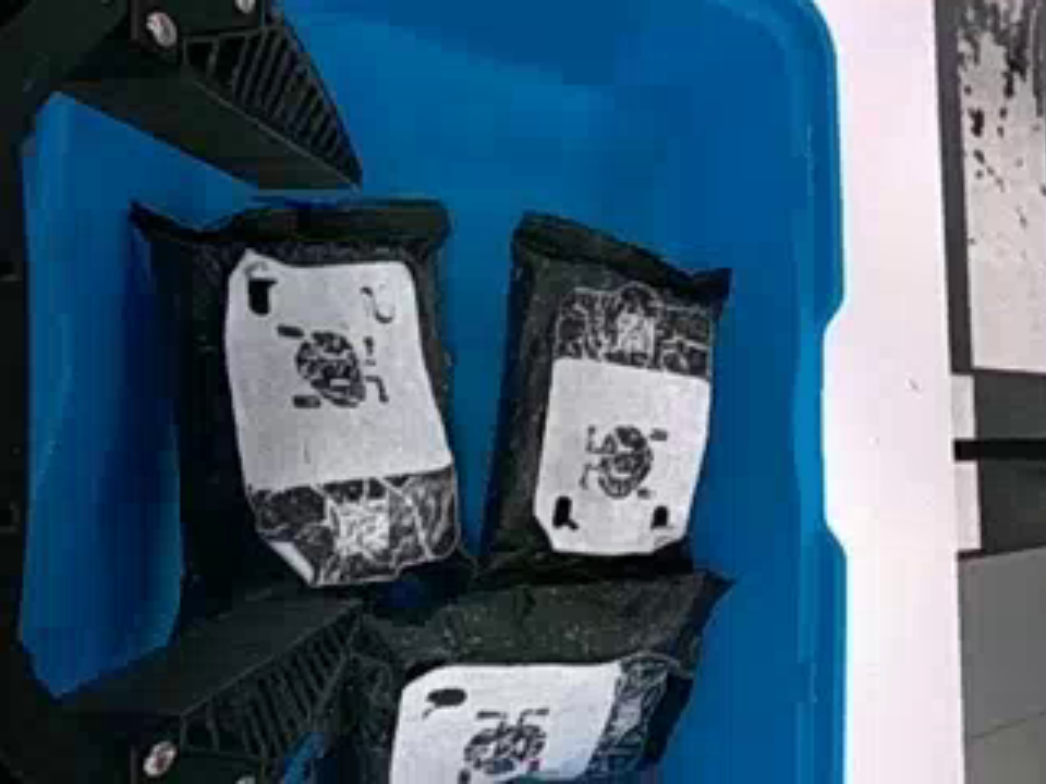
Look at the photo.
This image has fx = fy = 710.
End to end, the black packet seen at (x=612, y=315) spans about 11.3 centimetres.
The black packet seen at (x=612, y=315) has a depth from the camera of 23.3 centimetres.
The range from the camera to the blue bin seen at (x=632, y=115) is 29.4 centimetres.
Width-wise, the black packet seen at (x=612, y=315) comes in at 6.9 centimetres.
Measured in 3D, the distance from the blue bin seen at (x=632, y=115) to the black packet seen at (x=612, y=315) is 10.8 centimetres.
